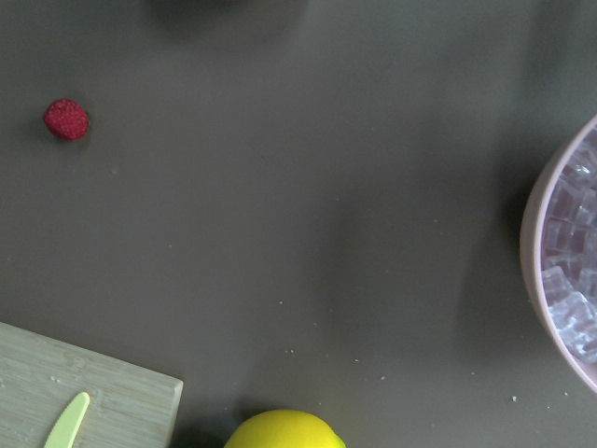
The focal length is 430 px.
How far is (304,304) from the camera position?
341mm

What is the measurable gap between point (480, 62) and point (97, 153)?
30.9 cm

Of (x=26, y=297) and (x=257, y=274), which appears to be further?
(x=26, y=297)

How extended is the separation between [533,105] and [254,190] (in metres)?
0.216

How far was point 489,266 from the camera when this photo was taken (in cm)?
32.3

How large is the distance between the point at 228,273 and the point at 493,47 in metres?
0.264

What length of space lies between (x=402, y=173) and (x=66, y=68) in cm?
28.6

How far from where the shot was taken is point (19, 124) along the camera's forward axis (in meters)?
0.362

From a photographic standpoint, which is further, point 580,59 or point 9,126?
point 9,126

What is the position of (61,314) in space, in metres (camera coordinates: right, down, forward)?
(-0.203, 0.078, 0.366)

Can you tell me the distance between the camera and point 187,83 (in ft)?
1.129

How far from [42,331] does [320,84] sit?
1.023ft

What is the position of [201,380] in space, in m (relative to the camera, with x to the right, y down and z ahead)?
(-0.081, 0.129, 0.354)

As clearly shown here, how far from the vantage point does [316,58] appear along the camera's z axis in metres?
0.331

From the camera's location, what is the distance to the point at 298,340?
1.125 feet

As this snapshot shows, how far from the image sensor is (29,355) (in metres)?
0.358

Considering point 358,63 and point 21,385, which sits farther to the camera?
point 21,385

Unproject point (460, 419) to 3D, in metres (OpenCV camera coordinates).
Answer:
(0.123, 0.151, 0.331)

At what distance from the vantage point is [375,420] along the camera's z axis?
1.110 feet

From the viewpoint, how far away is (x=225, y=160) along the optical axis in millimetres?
344

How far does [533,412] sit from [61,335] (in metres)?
0.385
